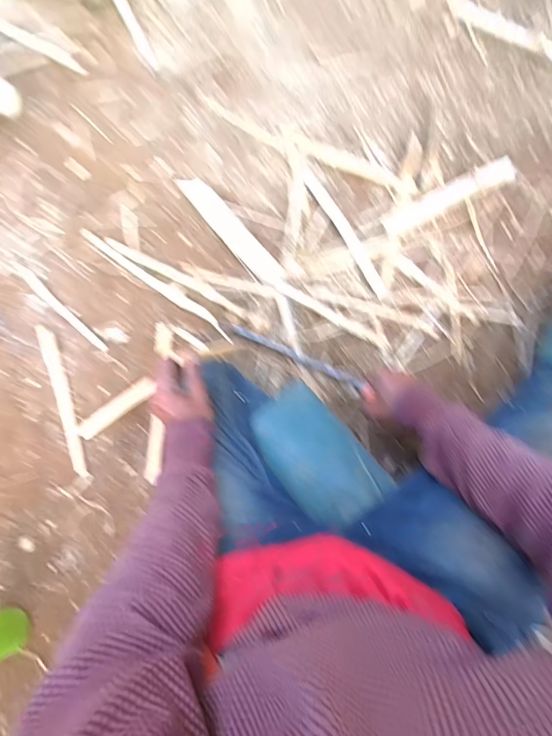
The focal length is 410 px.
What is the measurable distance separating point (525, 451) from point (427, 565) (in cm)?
16.1

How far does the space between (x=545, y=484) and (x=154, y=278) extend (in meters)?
0.635

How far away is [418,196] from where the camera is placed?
707 mm

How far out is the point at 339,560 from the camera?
0.400 m

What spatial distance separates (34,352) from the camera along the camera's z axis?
27.41 inches

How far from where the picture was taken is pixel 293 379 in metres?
0.674

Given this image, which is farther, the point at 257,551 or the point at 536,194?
the point at 536,194

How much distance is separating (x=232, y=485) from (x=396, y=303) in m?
0.394

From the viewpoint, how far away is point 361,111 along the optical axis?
765mm

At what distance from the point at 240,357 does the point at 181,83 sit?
56.9cm

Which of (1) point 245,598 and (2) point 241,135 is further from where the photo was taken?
(2) point 241,135

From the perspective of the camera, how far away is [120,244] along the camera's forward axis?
0.722 meters

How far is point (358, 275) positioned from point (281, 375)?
21.2cm

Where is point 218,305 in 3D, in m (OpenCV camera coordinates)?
(-0.099, -0.107, 0.699)

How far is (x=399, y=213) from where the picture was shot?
2.299 feet

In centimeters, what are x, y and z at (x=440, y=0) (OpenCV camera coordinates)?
(32.4, -72.1, 79.6)

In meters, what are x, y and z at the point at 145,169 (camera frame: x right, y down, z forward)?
(-0.240, -0.364, 0.744)

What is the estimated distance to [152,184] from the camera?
741mm

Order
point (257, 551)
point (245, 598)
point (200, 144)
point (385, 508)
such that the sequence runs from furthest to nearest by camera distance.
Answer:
point (200, 144) → point (385, 508) → point (257, 551) → point (245, 598)

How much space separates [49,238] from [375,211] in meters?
0.584

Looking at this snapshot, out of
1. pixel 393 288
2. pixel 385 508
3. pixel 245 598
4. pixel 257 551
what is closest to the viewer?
pixel 245 598

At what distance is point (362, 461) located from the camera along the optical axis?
584 millimetres

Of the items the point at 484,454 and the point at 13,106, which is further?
the point at 13,106
